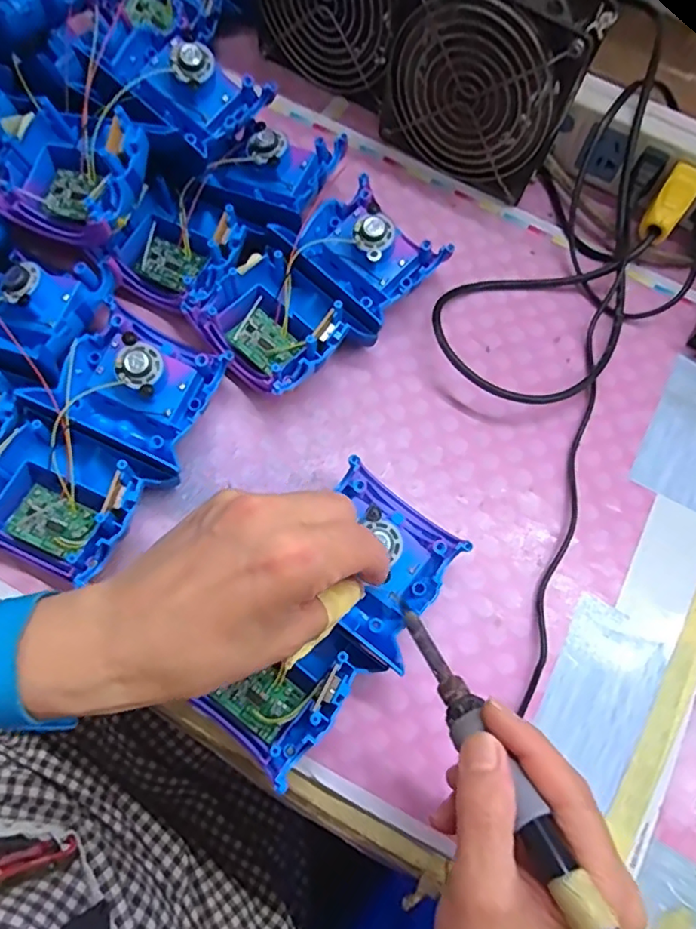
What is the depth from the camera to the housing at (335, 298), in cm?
37.3
